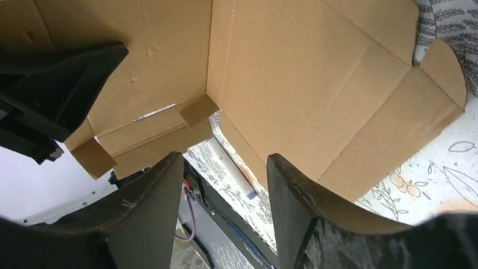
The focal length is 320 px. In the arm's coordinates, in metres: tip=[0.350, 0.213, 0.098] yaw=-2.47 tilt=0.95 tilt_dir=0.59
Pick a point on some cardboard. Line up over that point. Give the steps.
Cardboard: pixel (259, 35)
Where the gripper would land: (354, 80)
Gap right in the image ≈ -0.083 m
Gap up in the image ≈ -0.012 m, after correcting for the viewing angle (in raw pixels, the point is above the landing spot)
Image right, in the arm's axes = (cos(yaw), sin(yaw)) = (cos(-2.47), sin(-2.47)) = (-0.783, -0.622)
Image up, in the arm's axes = (-sin(yaw), cos(yaw)) = (0.622, -0.783)
Move = gap right × image right + gap up × image up = -0.083 × (-0.783, -0.622) + (-0.012) × (0.622, -0.783) = (0.058, 0.061) m
New position = tip + move = (0.350, 0.213) + (0.058, 0.061) = (0.408, 0.274) m
Length of the move = √(0.058² + 0.061²) = 0.084 m
Already lined up (within 0.02 m)? 0.084 ≥ 0.02, so no
